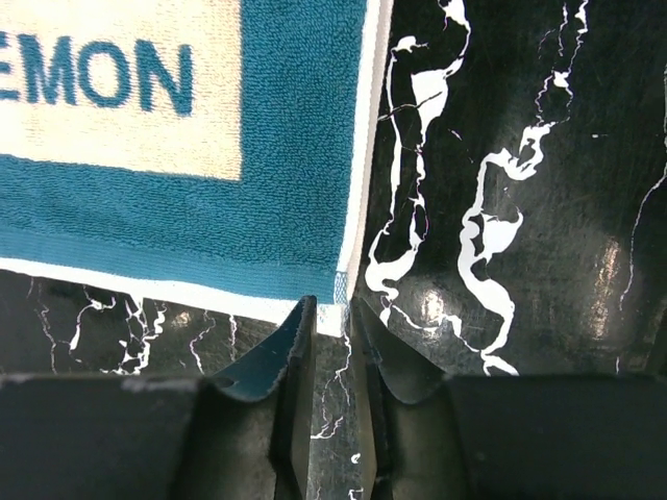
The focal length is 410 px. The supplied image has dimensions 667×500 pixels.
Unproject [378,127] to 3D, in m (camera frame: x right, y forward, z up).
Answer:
(0.016, 0.162, 0.050)

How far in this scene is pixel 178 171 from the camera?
0.172m

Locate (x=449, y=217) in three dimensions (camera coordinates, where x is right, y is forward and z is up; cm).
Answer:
(4.6, 16.7, 1.5)

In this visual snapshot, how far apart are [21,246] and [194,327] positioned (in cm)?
9.4

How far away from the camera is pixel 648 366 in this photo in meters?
0.170

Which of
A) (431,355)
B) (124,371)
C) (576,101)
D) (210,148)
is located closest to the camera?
(576,101)

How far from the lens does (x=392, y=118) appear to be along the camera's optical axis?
0.160 m

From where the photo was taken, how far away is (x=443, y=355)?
18.8 cm

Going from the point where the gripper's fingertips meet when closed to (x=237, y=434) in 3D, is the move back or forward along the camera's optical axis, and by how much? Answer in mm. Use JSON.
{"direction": "back", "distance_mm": 98}

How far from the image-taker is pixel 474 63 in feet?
0.485

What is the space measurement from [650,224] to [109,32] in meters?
0.223

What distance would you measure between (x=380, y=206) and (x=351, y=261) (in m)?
0.026

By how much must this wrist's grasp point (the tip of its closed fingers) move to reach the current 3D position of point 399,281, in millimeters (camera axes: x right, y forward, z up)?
(29, 32, 7)

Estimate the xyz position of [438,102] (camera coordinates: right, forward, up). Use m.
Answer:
(0.038, 0.155, 0.058)

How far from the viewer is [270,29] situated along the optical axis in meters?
0.149

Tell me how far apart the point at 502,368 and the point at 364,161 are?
0.111 meters

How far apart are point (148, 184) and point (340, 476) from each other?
181mm

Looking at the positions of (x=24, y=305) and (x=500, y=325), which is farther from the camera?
(x=24, y=305)

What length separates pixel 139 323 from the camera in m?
0.219

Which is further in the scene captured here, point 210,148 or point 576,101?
point 210,148

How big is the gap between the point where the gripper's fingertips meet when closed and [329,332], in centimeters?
4.4

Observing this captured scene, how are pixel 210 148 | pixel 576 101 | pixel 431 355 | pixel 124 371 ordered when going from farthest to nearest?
pixel 124 371 > pixel 431 355 > pixel 210 148 > pixel 576 101

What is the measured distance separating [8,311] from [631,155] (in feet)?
1.053

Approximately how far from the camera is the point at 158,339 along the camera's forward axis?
0.721 ft

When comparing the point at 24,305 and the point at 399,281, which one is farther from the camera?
the point at 24,305

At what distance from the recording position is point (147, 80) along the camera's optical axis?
163 mm

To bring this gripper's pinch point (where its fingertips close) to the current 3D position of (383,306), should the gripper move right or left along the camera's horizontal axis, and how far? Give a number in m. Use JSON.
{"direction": "right", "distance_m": 0.022}
